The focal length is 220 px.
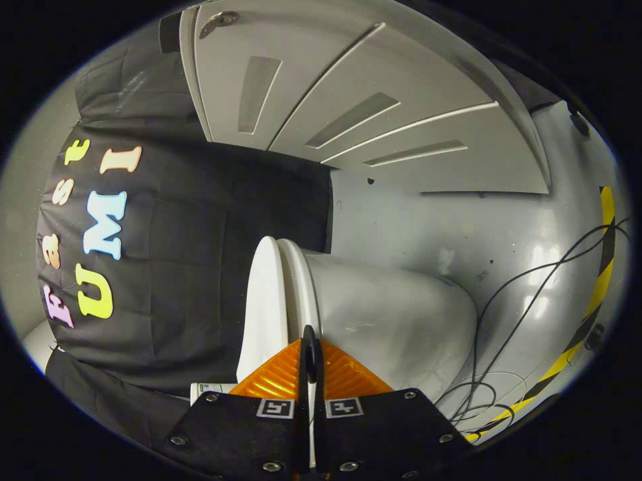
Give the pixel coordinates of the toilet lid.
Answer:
(262,300)

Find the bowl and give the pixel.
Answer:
(396, 321)

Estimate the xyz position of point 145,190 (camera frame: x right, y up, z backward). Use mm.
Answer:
(-847, 293, -790)

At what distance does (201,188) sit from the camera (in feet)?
3.018

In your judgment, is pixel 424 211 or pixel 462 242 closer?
pixel 462 242

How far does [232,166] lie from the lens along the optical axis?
0.989 meters

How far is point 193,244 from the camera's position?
0.891 metres

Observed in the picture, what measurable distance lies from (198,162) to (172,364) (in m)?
1.209

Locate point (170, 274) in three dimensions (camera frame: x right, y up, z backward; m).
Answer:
(-0.690, -0.172, -0.829)

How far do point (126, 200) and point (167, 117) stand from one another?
20.41 inches

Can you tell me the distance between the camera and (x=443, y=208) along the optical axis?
1.310 ft

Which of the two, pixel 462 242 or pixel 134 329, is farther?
pixel 134 329

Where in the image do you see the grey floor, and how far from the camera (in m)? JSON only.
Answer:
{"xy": [409, 220], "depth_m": 0.490}

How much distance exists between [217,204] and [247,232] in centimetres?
21.4

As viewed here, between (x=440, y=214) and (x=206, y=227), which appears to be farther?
(x=206, y=227)

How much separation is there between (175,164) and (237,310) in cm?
90.4

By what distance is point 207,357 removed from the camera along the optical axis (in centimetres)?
85.3

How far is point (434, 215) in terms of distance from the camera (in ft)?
1.385

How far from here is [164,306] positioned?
0.794 m

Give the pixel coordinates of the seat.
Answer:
(297,287)

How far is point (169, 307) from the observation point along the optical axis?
31.75 inches
